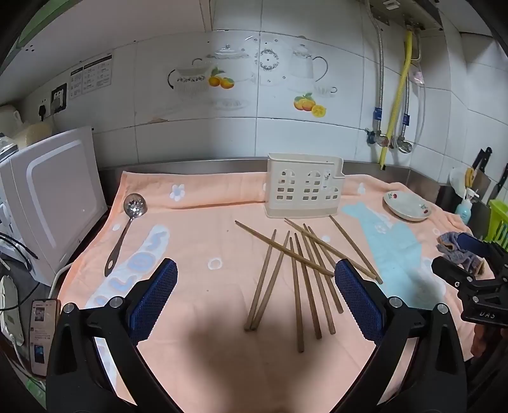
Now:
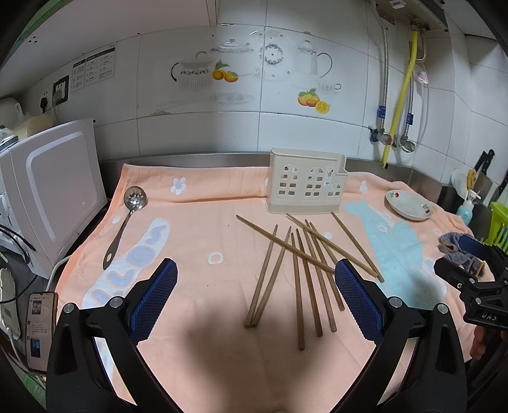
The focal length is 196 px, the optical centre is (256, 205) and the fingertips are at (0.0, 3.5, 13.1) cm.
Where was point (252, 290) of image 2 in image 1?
[252, 294]
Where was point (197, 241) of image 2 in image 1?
[196, 246]
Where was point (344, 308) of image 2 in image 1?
[343, 310]
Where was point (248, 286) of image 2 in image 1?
[247, 290]
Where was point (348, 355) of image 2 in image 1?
[347, 356]
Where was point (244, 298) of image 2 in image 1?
[244, 302]
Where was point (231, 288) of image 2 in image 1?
[231, 292]
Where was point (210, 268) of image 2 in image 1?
[210, 273]
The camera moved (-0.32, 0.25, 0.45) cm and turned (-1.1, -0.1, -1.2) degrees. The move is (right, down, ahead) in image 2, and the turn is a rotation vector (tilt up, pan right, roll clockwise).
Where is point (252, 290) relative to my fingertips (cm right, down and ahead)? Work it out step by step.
Match in image 1: (252, 294)
Lens distortion: small
Corrected for the turn = (252, 294) rotated by (1.1, 0.1, 1.2) degrees = (251, 289)
Parallax in x = 251 − 252 = -1 px, too small to triangulate
Estimated depth ≈ 26.6 cm
Right of the camera ≈ -0.5 cm
Down from the camera ≈ 12.3 cm
Offset = (right, down, depth) − fingertips = (-0.5, 12.3, 26.6) − (0.0, 3.5, 13.1) = (-0.5, 8.8, 13.5) cm
Is that point where the fingertips would close? no
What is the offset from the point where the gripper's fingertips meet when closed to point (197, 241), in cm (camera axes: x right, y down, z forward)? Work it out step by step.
Match in image 1: (196, 246)
Lens distortion: small
Corrected for the turn = (196, 246) rotated by (1.1, 0.1, 1.2) degrees = (196, 241)
Parallax in x = 196 − 197 = -1 px, too small to triangulate
Estimated depth ≈ 35.5 cm
Right of the camera ≈ -11.2 cm
Down from the camera ≈ 6.7 cm
Offset = (right, down, depth) − fingertips = (-11.2, 6.7, 35.5) − (0.0, 3.5, 13.1) = (-11.2, 3.2, 22.4) cm
Is that point where the fingertips would close? no
